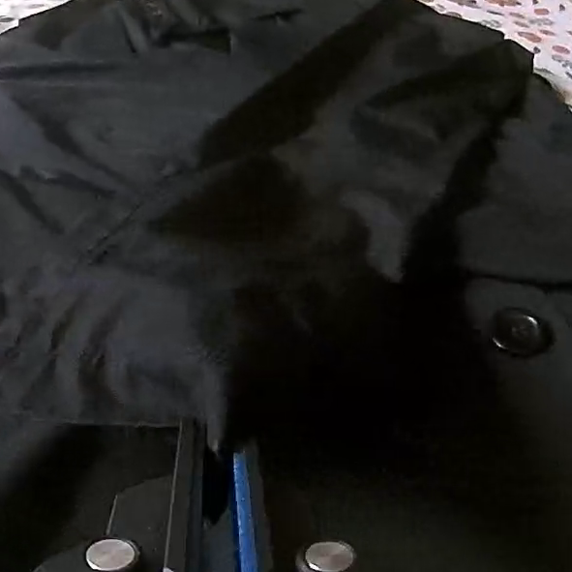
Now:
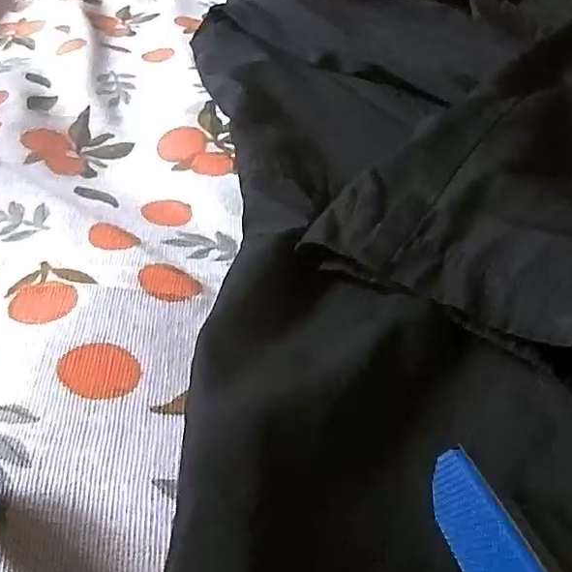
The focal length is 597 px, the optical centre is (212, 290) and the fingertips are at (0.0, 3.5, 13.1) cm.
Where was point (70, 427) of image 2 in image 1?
out of view
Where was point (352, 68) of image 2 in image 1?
[48, 175]
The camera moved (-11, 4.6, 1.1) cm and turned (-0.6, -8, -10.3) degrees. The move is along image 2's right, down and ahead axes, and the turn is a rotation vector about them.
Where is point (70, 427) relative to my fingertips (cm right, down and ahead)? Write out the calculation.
Same point in image 1: out of view, so can't triangulate
Depth ~ 13.8 cm
Right of the camera ~ -3.4 cm
Down from the camera ~ 3.3 cm
Offset = (right, down, depth) - fingertips = (-3.4, 3.3, 13.8) - (0.0, 3.5, 13.1) = (-3.4, -0.2, 0.7) cm
Would closing now pinch that exact spot? maybe
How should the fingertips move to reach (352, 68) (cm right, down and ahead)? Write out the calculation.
Same point in image 1: (48, 175)
Lens distortion: too large to triangulate
Depth ~ 31.0 cm
Right of the camera ~ 7.8 cm
Down from the camera ~ -12.4 cm
Offset = (right, down, depth) - fingertips = (7.8, -12.4, 31.0) - (0.0, 3.5, 13.1) = (7.8, -15.9, 17.9) cm
Would closing now pinch that exact spot? no
